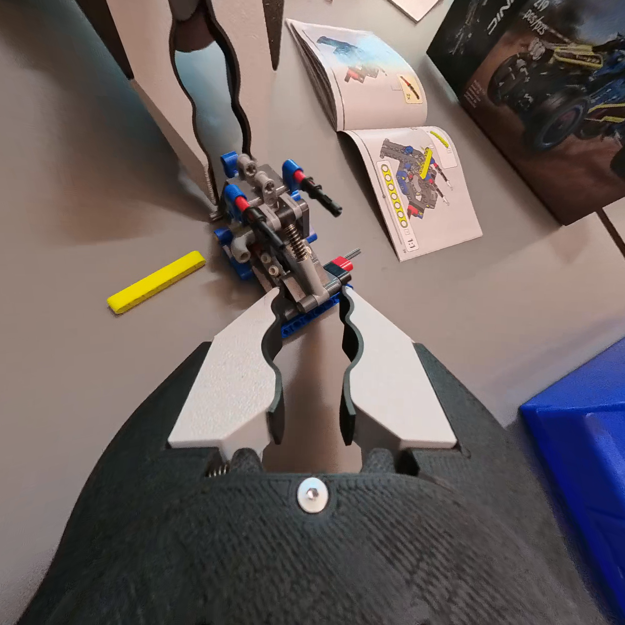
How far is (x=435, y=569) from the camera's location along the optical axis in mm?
41

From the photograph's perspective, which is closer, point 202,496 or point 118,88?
point 202,496

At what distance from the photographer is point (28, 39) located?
0.576 feet

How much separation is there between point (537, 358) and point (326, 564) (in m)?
0.264

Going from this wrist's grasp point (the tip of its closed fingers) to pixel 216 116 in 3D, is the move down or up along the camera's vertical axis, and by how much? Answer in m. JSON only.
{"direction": "up", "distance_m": 0.137}

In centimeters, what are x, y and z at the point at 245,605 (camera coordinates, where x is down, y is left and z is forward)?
(4.2, 1.0, 3.8)

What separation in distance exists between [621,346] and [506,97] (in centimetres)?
26.7

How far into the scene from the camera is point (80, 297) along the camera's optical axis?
0.142m

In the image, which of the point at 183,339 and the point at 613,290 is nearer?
the point at 183,339

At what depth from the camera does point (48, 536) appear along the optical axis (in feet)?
0.370

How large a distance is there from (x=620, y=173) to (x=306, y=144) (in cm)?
28.5

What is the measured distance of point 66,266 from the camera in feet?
0.473

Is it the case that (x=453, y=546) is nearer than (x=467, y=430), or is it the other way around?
(x=453, y=546)

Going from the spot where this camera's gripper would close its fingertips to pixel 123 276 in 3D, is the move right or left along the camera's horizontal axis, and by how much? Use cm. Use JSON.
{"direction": "left", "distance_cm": 10.9}

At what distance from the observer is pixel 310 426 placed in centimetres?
15.7

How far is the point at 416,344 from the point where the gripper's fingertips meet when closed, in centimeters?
7.5

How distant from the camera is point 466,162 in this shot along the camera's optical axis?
10.88 inches

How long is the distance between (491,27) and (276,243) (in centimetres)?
34.1

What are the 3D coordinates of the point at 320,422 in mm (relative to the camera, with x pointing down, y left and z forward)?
(66, -5, 159)

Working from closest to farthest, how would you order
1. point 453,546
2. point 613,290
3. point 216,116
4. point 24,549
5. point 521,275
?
point 453,546 → point 24,549 → point 216,116 → point 521,275 → point 613,290

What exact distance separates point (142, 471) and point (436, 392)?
0.075 meters

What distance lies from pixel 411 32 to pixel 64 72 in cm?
36.7

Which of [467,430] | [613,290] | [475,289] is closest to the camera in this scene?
[467,430]

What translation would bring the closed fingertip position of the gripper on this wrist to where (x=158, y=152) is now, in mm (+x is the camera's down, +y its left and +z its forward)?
(-95, 106, 27)

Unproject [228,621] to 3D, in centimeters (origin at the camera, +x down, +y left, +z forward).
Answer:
(4.3, 1.2, 3.7)

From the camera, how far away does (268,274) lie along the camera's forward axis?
0.156 m

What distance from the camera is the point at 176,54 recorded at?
0.209 meters
